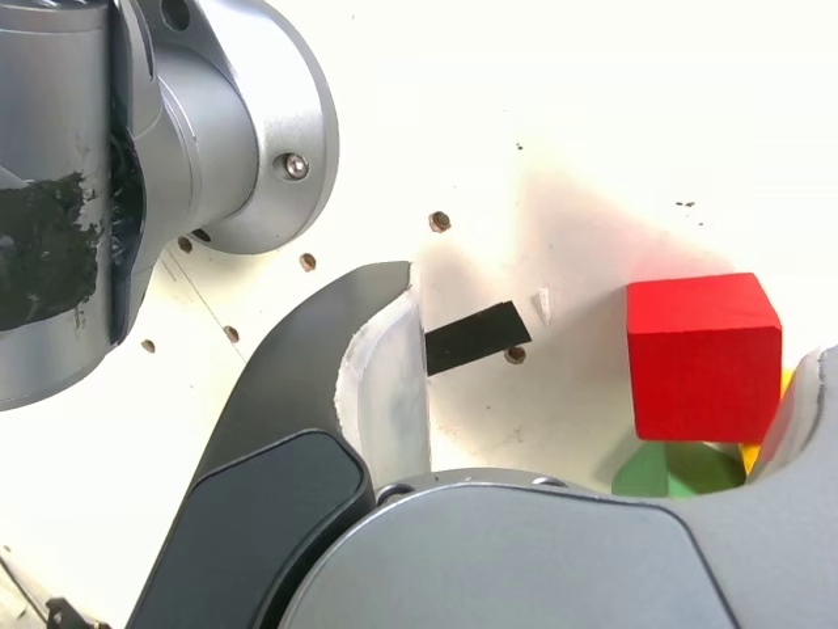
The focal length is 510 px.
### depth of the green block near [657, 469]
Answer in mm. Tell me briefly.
193 millimeters or so.

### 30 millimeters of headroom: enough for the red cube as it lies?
no

